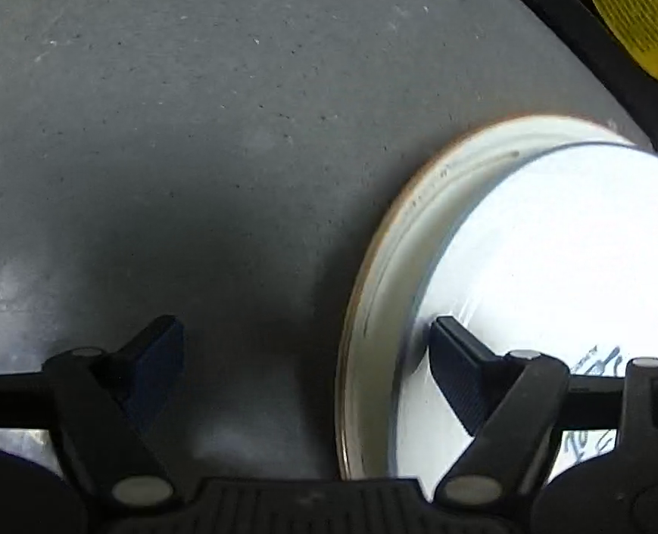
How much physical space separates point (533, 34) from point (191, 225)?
17.9 cm

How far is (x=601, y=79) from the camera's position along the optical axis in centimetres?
24.4

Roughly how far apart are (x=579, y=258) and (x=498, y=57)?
0.097 meters

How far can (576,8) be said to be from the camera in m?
0.222

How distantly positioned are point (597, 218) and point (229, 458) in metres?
0.147

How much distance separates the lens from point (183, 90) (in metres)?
0.181

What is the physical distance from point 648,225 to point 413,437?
11.9 centimetres

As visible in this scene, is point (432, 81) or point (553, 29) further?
point (553, 29)

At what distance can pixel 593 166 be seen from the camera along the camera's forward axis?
0.172 metres

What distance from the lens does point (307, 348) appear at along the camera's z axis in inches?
7.10

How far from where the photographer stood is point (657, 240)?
0.187 m

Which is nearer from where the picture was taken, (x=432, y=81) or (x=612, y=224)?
(x=612, y=224)

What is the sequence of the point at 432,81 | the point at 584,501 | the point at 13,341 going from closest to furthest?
the point at 584,501 → the point at 13,341 → the point at 432,81

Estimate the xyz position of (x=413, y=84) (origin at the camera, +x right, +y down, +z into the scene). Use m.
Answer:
(0.033, -0.070, 0.209)

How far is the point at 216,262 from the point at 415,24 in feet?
0.414

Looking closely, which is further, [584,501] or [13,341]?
[13,341]

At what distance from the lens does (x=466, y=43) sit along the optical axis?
22.1 cm

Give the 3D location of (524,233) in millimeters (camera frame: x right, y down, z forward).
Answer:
(62, -10, 174)

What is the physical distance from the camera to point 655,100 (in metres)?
0.230

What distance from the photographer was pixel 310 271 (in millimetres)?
185

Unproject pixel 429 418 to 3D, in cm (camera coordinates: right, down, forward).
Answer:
(2.7, 4.2, 15.0)

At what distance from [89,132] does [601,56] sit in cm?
22.4

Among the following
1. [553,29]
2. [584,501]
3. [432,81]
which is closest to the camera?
[584,501]
